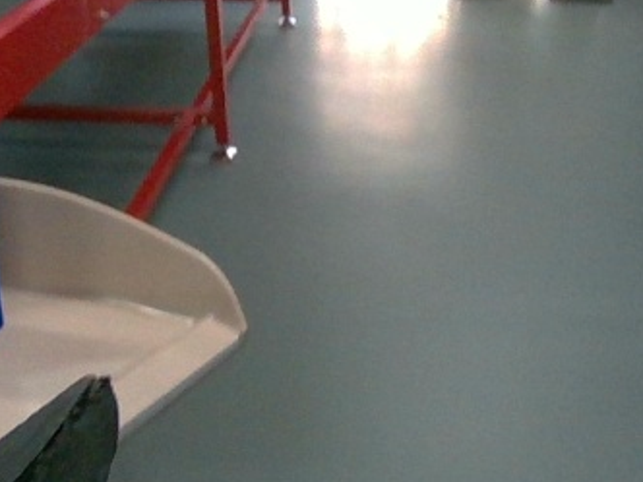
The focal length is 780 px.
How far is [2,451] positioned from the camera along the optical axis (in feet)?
0.280

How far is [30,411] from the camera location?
31.7 cm

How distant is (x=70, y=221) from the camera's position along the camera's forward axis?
37.3 centimetres

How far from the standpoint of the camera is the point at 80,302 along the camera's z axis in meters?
0.375

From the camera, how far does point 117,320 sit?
362 millimetres

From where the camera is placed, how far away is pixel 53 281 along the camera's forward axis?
378 millimetres

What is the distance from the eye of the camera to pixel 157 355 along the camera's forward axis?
13.19 inches

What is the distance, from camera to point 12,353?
0.347 metres

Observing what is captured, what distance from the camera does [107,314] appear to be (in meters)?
0.367
